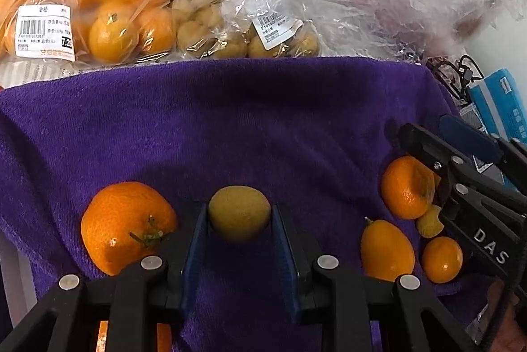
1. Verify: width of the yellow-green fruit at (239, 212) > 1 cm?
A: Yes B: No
A: Yes
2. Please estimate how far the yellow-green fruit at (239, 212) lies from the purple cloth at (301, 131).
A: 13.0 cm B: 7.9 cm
B: 7.9 cm
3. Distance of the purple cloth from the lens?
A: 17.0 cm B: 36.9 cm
A: 17.0 cm
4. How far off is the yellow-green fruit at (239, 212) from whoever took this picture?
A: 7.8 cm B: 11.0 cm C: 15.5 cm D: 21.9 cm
B: 11.0 cm
